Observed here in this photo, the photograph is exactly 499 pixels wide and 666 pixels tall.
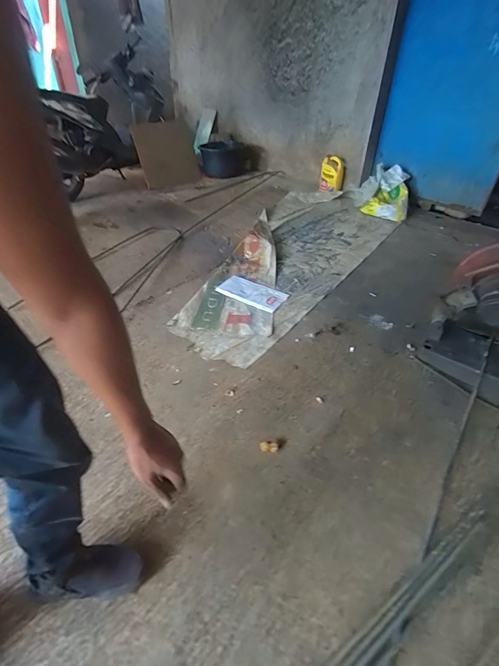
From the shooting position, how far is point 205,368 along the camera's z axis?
51.59 inches

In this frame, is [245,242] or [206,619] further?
[245,242]

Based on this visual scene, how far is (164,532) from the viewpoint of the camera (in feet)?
2.85

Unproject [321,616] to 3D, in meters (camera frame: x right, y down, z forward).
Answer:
(0.155, 0.613, 0.759)

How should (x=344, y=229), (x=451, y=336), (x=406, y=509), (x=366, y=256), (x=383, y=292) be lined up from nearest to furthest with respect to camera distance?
(x=406, y=509) < (x=451, y=336) < (x=383, y=292) < (x=366, y=256) < (x=344, y=229)

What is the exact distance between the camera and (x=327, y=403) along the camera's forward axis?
3.827 feet

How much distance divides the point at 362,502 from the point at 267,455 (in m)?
0.28

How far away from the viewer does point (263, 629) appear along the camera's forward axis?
741 mm

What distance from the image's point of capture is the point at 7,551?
33.03 inches

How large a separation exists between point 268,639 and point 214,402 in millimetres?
619

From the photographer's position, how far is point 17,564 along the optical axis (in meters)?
0.82

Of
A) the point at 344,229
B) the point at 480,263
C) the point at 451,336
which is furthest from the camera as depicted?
the point at 344,229

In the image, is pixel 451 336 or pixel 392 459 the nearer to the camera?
pixel 392 459

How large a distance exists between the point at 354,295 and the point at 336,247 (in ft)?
1.66

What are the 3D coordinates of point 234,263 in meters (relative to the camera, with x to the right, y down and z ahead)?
(-0.093, -0.421, 1.915)

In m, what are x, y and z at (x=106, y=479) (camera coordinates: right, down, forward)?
(-0.429, 0.433, 0.984)

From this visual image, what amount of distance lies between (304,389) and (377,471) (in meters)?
0.34

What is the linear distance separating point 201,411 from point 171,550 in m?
0.42

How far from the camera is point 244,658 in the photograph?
708 mm

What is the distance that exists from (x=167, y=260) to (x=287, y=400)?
1.17m

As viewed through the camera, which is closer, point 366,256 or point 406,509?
point 406,509

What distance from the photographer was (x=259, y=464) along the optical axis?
39.88 inches

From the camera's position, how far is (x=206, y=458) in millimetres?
1027
